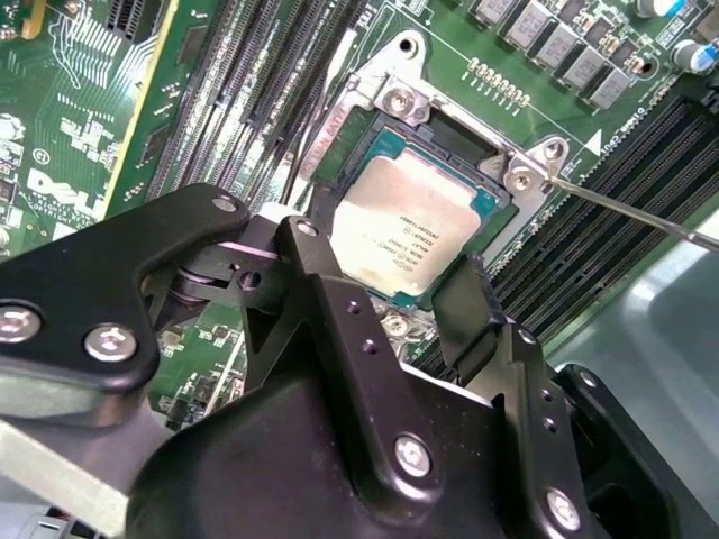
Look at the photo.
### the surface at (583, 303) further than 100 millimeters from cam
yes

### Camera distance of the surface at (508, 19)?
~118 millimeters

### How far away does the cpu located at (411, 213) sit from the point where this was shot?
~142 millimeters

### What distance separates the surface at (270, 125) from the camera?
~135 millimeters

### Measure how far the surface at (508, 19) and the cpu located at (411, 213) are from each other.
~60 millimeters

### Who's closer to the camera, the surface at (582, 363) or the surface at (227, 234)?
the surface at (227, 234)

### From the camera, how far is the surface at (229, 156)?
~139 millimeters

### What depth does the camera see the surface at (99, 48) at?
~125 millimeters

